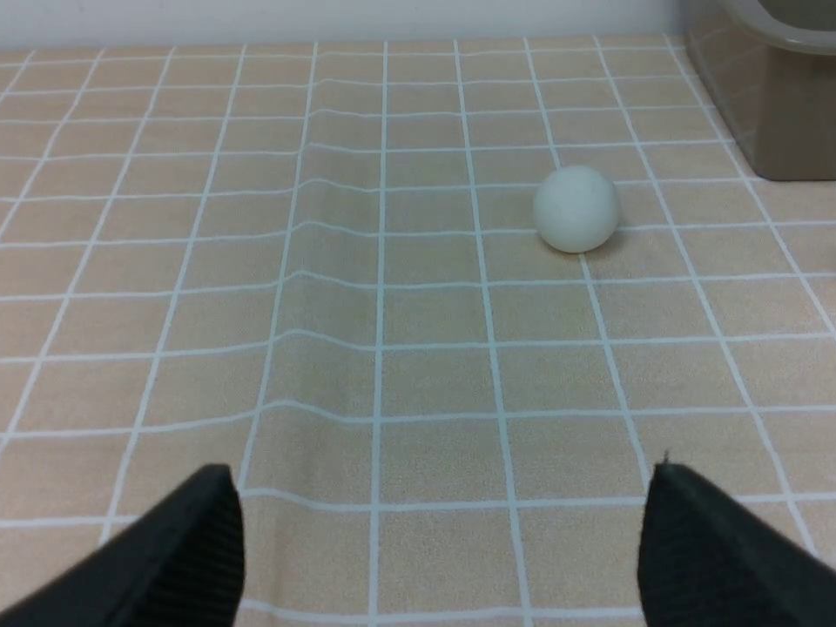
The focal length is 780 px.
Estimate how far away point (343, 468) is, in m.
0.284
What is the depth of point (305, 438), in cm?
29.2
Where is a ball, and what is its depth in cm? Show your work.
Location: (576, 203)
Endpoints: (532, 209), (619, 209)
Size in the image = 619 - 532 = 87 px
Actual size: about 3.9 cm
Depth = focal length * actual size / size in the image = 780 * 3.9 / 87 = 35.0 cm
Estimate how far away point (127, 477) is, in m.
0.282
